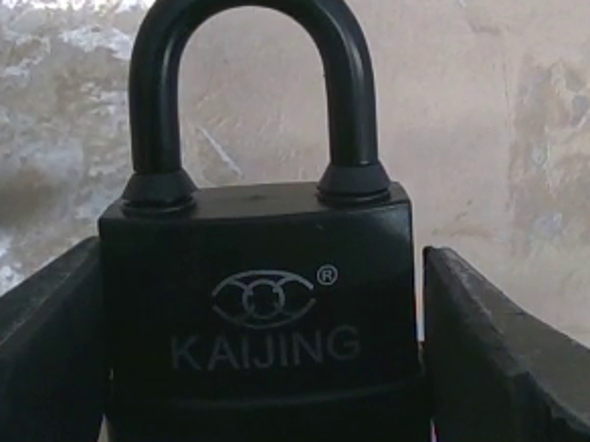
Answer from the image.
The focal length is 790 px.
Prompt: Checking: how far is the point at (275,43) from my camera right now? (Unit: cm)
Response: 24.4 cm

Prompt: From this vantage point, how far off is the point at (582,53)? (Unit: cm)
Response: 33.5 cm

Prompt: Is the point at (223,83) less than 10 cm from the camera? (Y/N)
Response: N

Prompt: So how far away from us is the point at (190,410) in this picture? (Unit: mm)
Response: 133 mm

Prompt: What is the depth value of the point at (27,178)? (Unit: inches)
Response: 8.2 in

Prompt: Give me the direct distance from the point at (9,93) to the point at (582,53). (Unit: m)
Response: 0.244 m

